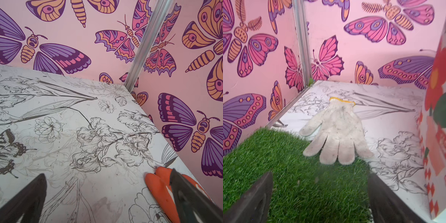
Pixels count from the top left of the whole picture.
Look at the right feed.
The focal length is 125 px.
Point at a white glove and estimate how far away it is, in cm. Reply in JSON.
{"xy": [336, 133], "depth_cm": 27.6}
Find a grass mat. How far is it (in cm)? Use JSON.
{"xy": [234, 174], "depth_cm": 21.2}
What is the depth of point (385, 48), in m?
0.43
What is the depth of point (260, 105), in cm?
37.6
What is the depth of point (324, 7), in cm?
43.9
